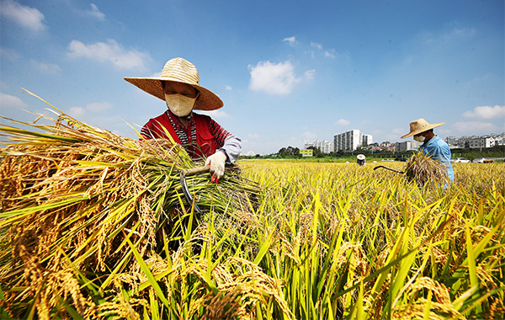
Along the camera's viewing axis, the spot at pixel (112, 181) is 595 millimetres out.
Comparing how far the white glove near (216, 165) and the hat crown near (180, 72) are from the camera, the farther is the hat crown.
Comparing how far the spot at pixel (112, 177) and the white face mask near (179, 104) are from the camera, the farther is the white face mask near (179, 104).
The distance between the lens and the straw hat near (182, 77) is 996 millimetres.
